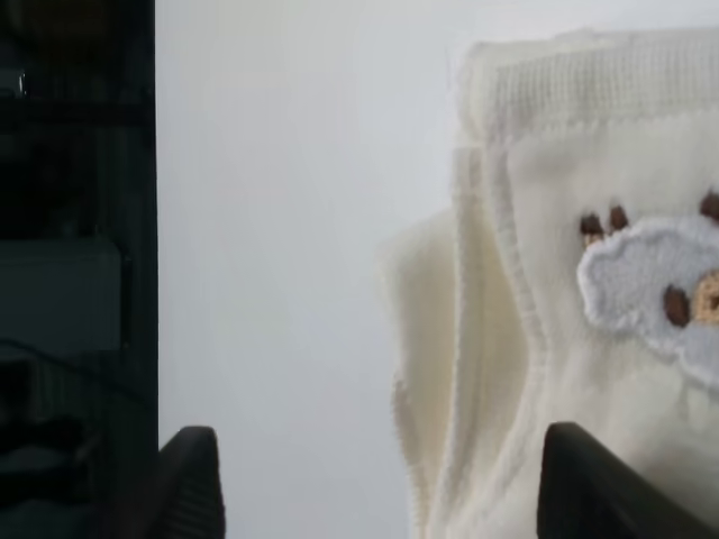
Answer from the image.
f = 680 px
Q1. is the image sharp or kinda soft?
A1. It's somewhat soft and blurry, especially on the dark gripper tips at the bottom edge.

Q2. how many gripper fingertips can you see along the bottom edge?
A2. two

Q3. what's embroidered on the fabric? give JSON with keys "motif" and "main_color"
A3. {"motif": "sheep-like animal", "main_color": "light grey"}

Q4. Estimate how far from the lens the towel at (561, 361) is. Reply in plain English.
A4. The towel at (561, 361) lies at roughly 0.139 m from the camera.

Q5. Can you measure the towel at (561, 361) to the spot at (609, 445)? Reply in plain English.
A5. The 3D distance between the towel at (561, 361) and the spot at (609, 445) comes to 0.019 m.

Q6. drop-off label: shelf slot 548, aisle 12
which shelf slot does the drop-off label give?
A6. slot 548

